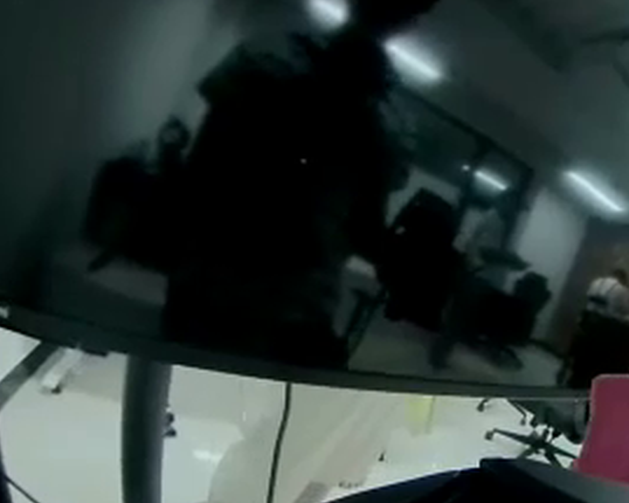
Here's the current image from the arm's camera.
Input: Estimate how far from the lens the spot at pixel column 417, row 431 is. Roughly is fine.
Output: 192 cm
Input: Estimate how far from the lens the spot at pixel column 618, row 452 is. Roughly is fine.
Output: 11 cm
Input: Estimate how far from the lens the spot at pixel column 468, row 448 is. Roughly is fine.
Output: 181 cm
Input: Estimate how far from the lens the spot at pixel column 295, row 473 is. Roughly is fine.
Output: 76 cm
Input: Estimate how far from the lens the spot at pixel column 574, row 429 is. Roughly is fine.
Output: 150 cm
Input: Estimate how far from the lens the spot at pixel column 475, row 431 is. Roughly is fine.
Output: 200 cm
